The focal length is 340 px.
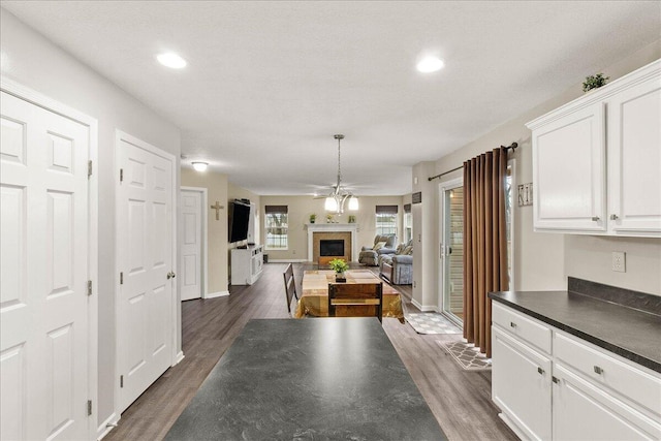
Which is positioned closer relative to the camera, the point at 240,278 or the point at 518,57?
the point at 518,57

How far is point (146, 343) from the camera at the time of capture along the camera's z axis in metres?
2.88

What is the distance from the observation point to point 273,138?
3.97 m

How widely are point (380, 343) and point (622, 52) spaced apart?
2.25 meters

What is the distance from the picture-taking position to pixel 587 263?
2.42 metres

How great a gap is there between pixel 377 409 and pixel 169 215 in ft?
9.56

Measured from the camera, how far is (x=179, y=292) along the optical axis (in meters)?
3.54

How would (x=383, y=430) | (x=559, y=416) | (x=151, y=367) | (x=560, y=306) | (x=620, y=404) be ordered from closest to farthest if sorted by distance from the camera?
(x=383, y=430), (x=620, y=404), (x=559, y=416), (x=560, y=306), (x=151, y=367)

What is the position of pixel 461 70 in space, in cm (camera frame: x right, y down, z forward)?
(86, -99, 222)

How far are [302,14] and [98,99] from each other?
1580 millimetres

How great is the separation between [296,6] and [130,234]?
2079mm

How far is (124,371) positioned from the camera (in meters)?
2.55

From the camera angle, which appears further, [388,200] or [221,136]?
[388,200]

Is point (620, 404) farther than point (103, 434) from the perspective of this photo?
No

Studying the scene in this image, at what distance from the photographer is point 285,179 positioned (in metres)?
7.48

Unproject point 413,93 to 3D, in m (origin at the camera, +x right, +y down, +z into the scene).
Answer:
(0.64, -0.98, 2.61)

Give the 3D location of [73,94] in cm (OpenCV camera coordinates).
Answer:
(-156, -76, 205)

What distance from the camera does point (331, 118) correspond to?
10.5ft

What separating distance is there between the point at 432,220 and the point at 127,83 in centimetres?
440

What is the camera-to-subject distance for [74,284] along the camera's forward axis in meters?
2.04

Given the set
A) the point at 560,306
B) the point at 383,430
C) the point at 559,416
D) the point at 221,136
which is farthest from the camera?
the point at 221,136

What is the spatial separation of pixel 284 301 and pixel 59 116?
15.8 ft

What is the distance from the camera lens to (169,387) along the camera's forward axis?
9.70ft
